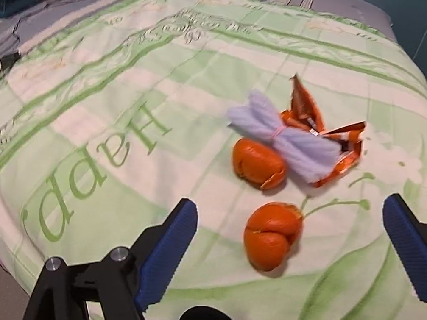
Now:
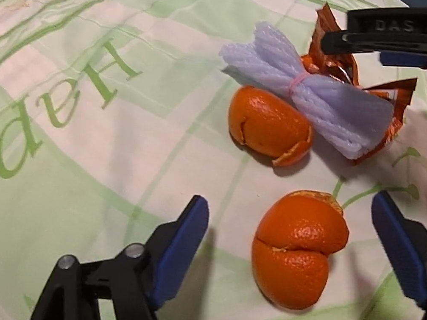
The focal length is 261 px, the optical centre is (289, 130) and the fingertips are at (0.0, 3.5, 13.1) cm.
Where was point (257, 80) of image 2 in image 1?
[251, 133]
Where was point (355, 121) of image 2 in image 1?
[315, 158]
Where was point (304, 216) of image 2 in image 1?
[271, 213]
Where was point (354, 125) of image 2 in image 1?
[314, 161]
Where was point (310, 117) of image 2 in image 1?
[284, 157]
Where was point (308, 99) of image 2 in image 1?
[283, 145]
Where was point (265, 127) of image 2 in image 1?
[254, 165]
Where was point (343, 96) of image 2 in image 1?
[307, 141]
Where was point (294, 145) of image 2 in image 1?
[272, 175]
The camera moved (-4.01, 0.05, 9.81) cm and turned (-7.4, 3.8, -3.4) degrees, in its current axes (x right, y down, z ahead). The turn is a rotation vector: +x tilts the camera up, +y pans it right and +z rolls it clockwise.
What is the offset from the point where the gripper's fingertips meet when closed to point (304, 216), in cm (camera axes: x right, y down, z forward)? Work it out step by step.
Same point in image 1: (271, 213)
Lens distortion: small
With the camera's turn undone = (271, 213) rotated by (7.4, -3.8, 3.4) degrees = (251, 176)
Shift in x = 251 - 304 = -53 px
Pixels from centre = 251 - 289 = -38 px
Depth = (focal length × move right - pixels from centre × move ahead) / shift = (261 × (-4.01) - (-38) × 9.81) / (-53) = (-1046.61 - (-372.78)) / (-53) = -673.83 / (-53) = 12.7 cm
Right of the camera ≈ 0.7 cm
Down from the camera ≈ 4.4 cm
From the fingertips = (right, down, depth) - fingertips = (0.7, 4.4, 12.7) - (0.0, 3.5, 13.1) = (0.7, 0.9, -0.4) cm
If I closed now, would that point be between the fingertips? yes
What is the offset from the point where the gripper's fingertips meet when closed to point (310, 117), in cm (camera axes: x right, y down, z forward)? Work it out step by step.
Same point in image 1: (284, 157)
Lens distortion: small
With the camera's turn undone = (284, 157) rotated by (7.4, -3.8, 3.4) degrees = (266, 122)
Shift in x = 266 - 310 = -44 px
Pixels from centre = 266 - 289 = -23 px
Depth = (focal length × move right - pixels from centre × move ahead) / shift = (261 × (-4.01) - (-23) × 9.81) / (-44) = (-1046.61 - (-225.63)) / (-44) = -820.98 / (-44) = 18.7 cm
Right of the camera = (x - centre x) × depth / focal length = (310 - 289) × 18.7 / 261 = 1.5 cm
Down from the camera = (y - centre y) × depth / focal length = (117 - 130) × 18.7 / 261 = -0.9 cm
From the fingertips = (right, down, depth) - fingertips = (1.5, -0.9, 18.7) - (0.0, 3.5, 13.1) = (1.5, -4.4, 5.6) cm
If I closed now, would that point be between the fingertips? no
